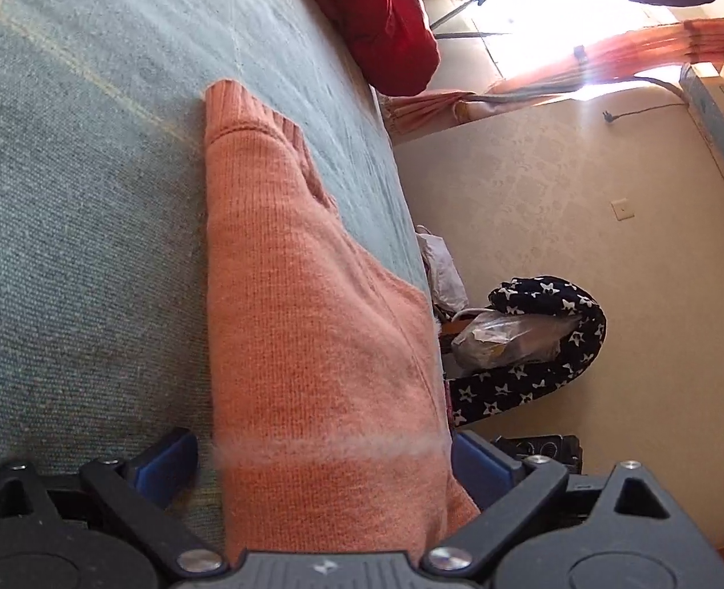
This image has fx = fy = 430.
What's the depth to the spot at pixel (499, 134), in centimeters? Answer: 180.9 cm
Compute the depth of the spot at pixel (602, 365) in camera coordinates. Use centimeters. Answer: 145.3 cm
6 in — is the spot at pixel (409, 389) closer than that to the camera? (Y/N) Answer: N
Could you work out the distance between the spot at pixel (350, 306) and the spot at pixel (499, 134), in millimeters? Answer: 1922 mm
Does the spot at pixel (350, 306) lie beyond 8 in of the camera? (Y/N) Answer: N
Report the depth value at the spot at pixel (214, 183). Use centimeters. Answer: 16.0 cm
